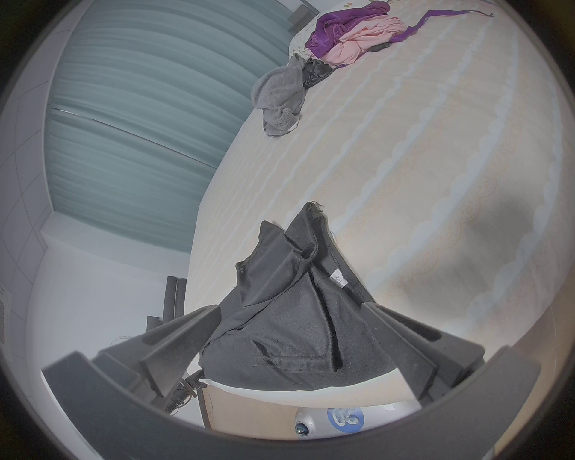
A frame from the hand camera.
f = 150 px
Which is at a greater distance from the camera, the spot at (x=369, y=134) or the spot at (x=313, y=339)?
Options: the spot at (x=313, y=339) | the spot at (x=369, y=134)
the spot at (x=369, y=134)
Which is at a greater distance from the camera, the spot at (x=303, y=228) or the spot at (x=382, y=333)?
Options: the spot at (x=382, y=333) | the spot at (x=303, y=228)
the spot at (x=303, y=228)
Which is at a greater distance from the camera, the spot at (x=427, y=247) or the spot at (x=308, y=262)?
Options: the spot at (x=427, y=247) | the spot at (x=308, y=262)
the spot at (x=308, y=262)
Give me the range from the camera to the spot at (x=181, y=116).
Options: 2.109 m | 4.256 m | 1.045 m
1.045 m
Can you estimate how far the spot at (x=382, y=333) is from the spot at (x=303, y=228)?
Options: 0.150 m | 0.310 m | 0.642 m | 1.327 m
0.150 m
